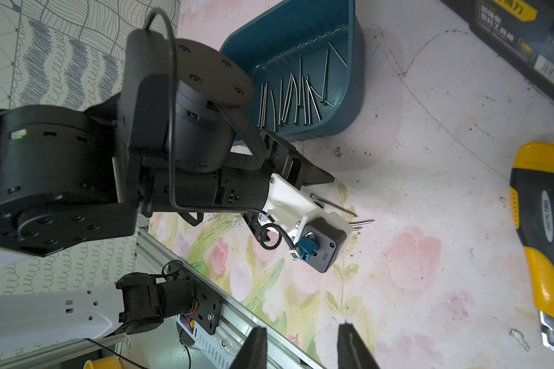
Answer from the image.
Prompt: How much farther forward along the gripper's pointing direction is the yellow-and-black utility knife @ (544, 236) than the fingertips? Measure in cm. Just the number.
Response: 9.5

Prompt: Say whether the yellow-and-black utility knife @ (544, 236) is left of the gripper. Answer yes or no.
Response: No

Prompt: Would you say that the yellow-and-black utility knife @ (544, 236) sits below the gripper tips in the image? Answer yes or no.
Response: No

